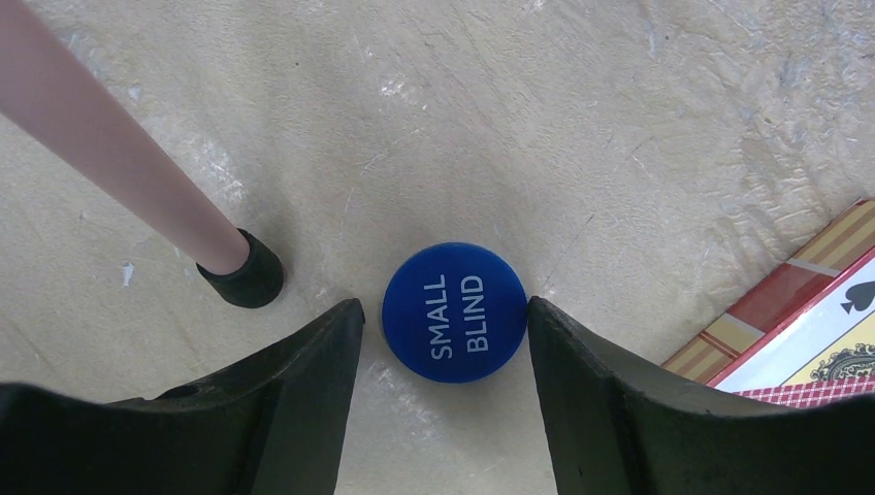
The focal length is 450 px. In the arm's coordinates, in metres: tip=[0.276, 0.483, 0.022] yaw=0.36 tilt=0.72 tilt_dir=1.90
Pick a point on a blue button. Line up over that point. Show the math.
Blue button: pixel (455, 312)
Going straight down, the gripper lands at: (440, 333)
Error right in the picture ≈ 0.005 m
Error up in the picture ≈ 0.008 m
Picture right, in the arm's axes = (cos(yaw), sin(yaw)) = (cos(0.36), sin(0.36)) = (0.936, 0.352)
Picture up, in the arm's axes = (-sin(yaw), cos(yaw)) = (-0.352, 0.936)
Move = error right * picture right + error up * picture up = 0.005 * (0.936, 0.352) + 0.008 * (-0.352, 0.936) = (0.002, 0.009) m
Goal = tip + move = (0.276, 0.483) + (0.002, 0.009) = (0.278, 0.492) m
Distance to move = sqrt(0.002^2 + 0.009^2) = 0.009 m
Lined up already (within 0.02 m)? 0.009 < 0.02, so yes
